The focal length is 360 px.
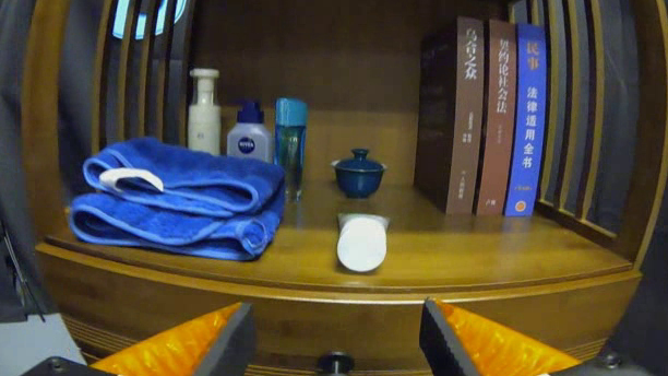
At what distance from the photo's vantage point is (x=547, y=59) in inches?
13.93

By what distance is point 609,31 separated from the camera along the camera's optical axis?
0.628 meters

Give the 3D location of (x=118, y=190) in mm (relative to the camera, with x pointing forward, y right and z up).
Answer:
(252, -173, -6)

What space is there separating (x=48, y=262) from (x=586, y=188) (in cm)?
52.1

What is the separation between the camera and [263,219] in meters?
0.296

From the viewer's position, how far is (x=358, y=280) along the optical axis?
0.798 ft

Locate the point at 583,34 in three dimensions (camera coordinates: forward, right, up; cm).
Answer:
(31.3, 30.1, 20.4)

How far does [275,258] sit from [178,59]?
0.399 m

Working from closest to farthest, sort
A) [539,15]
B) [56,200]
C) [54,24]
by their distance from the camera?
[54,24] → [56,200] → [539,15]

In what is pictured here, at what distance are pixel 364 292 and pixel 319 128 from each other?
0.362 meters

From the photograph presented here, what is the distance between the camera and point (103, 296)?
22.8 centimetres

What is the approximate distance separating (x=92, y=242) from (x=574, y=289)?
15.08 inches

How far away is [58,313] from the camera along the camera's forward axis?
236 millimetres

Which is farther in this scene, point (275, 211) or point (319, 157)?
point (319, 157)

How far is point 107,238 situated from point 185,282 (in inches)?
3.52

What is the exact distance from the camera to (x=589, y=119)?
0.307 m

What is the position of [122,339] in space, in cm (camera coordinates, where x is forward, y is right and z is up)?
(23.8, -17.7, -15.1)

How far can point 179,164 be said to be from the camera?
1.051 feet

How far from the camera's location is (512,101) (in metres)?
0.368

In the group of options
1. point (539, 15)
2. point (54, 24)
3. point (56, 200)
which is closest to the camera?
point (54, 24)

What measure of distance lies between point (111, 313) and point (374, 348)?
0.681ft

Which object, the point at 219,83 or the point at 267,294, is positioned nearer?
the point at 267,294

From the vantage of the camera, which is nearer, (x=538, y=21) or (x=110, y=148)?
(x=110, y=148)
